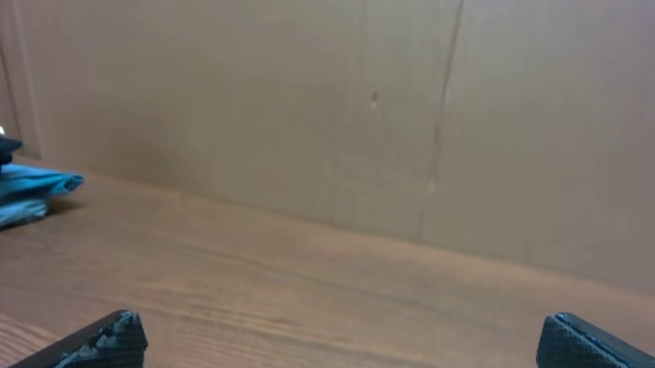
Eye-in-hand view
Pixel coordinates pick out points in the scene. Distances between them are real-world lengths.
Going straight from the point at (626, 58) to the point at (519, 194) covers 21.1 cm.
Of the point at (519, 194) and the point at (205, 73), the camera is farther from the point at (205, 73).
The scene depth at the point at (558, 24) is 51.2 cm.
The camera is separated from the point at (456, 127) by 59.4 cm.
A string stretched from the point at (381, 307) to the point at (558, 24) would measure 40.8 cm.
